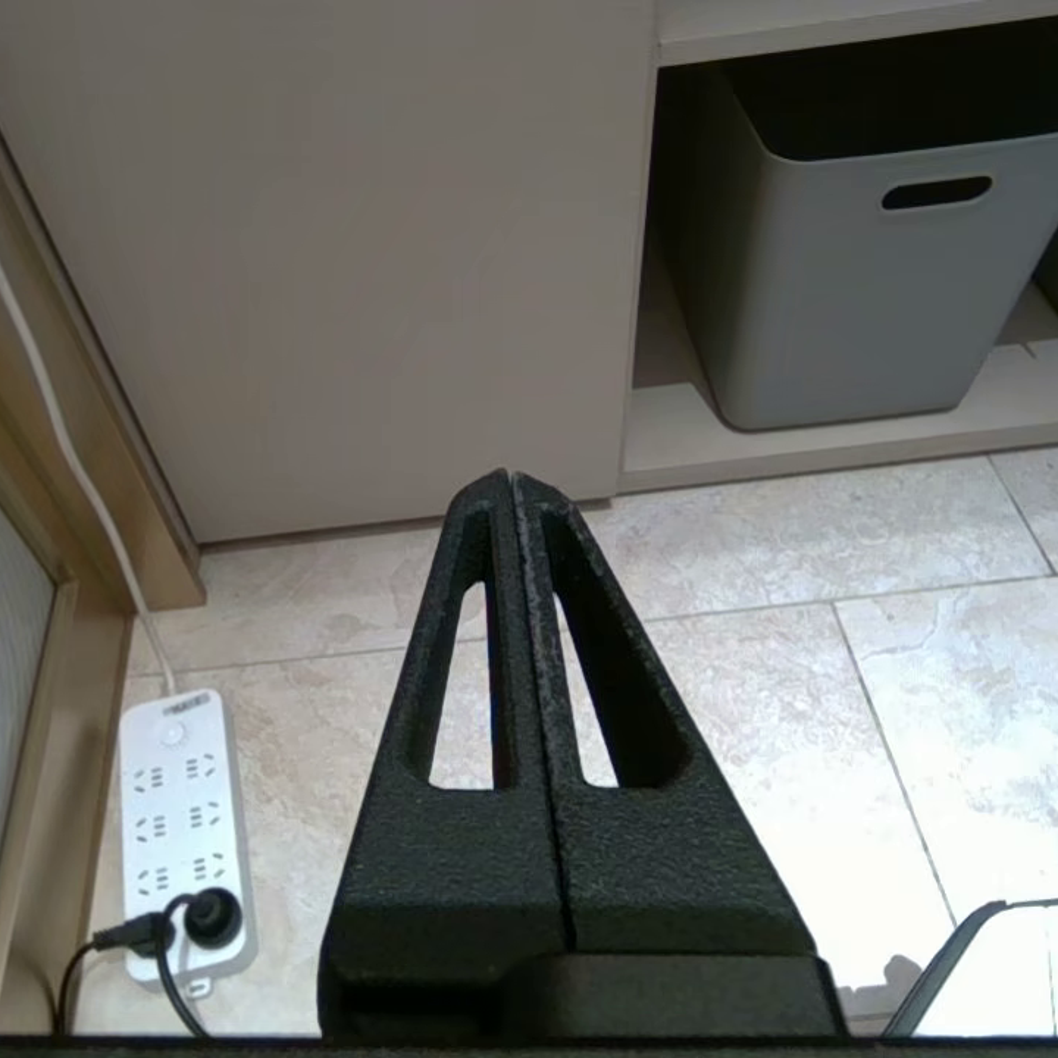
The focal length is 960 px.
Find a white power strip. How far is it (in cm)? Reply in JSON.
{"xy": [182, 820], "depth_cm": 75.5}
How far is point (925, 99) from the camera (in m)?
0.921
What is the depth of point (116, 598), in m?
0.884
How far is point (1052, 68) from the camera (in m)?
0.751
